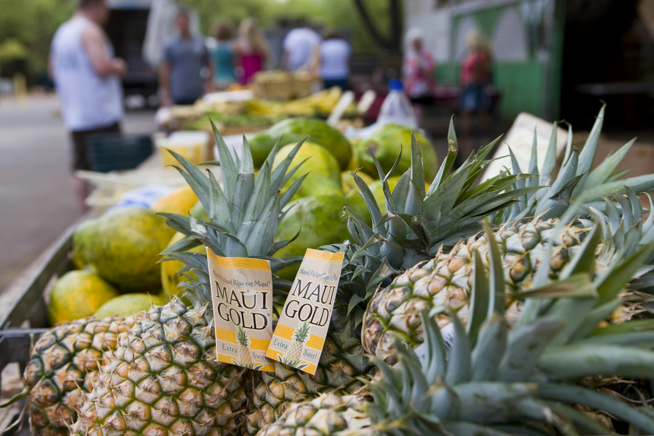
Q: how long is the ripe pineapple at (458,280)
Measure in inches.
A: 6.7
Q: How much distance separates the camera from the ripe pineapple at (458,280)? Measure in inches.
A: 19.1
